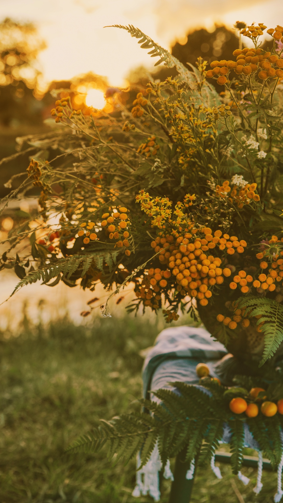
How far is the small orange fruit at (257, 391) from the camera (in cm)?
83.7
